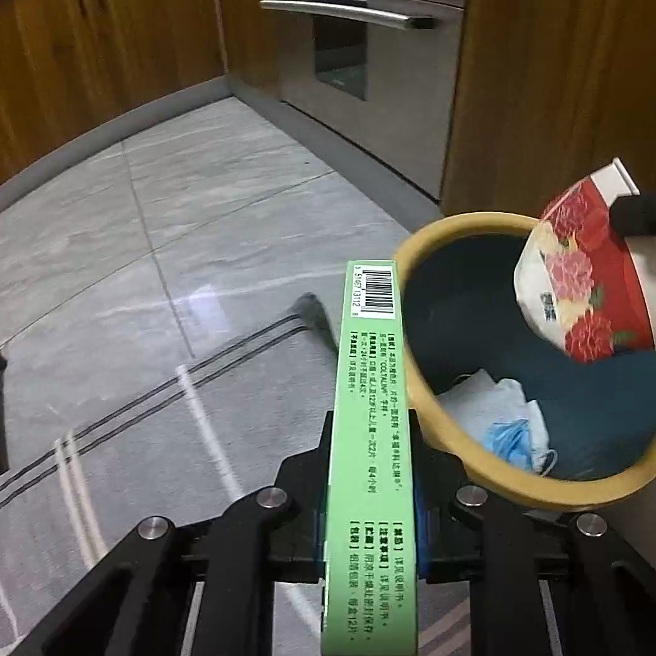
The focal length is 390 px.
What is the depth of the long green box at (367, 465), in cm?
8.9
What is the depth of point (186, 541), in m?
0.07
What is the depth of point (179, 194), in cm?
81.0
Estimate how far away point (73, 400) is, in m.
0.49
